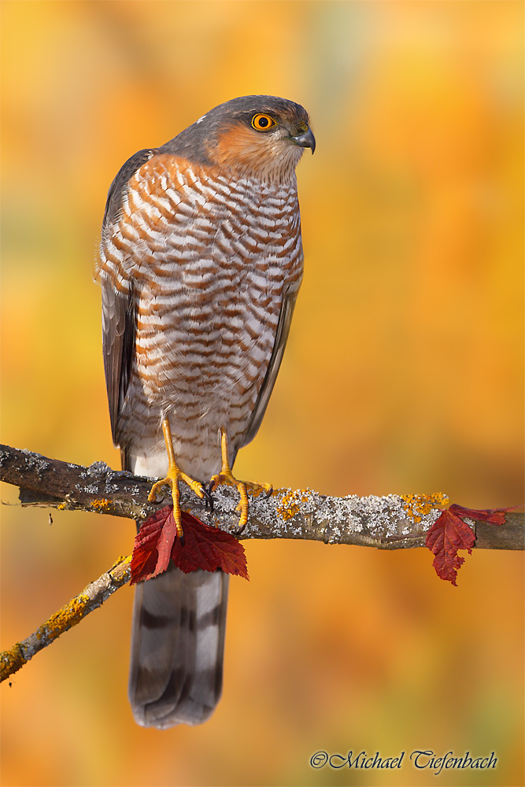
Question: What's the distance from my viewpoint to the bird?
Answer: 41.4 cm

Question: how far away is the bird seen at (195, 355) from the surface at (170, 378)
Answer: 1.8 cm

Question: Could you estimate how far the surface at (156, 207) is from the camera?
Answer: 39.9 cm

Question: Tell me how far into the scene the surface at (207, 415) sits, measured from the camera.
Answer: 44.3 cm

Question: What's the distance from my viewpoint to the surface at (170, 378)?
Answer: 41.8 cm

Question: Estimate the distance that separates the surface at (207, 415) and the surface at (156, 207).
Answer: 11.1 cm

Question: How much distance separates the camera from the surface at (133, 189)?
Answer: 41.0 cm

